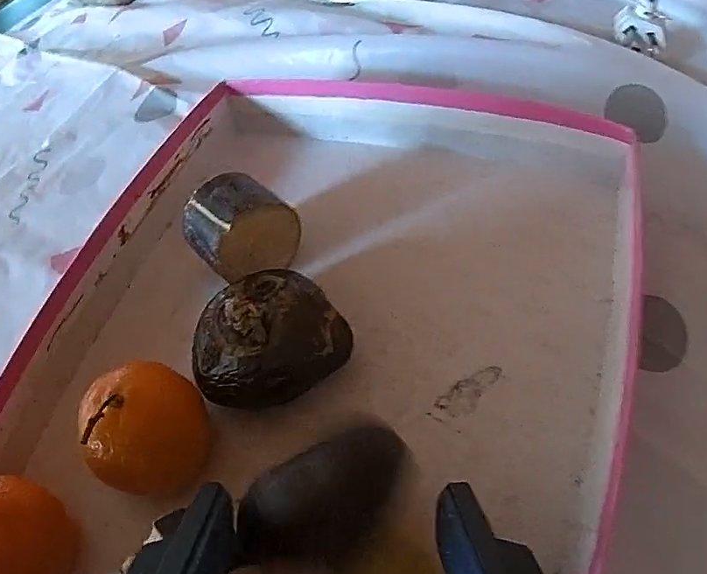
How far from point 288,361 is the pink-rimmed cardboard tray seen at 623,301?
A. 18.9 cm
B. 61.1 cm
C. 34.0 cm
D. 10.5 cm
D

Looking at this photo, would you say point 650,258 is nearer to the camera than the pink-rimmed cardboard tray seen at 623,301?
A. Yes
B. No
B

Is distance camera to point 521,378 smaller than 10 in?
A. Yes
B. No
A

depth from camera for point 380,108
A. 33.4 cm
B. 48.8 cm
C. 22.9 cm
C

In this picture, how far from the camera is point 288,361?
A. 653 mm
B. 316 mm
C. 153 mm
C

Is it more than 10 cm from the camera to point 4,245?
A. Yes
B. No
A

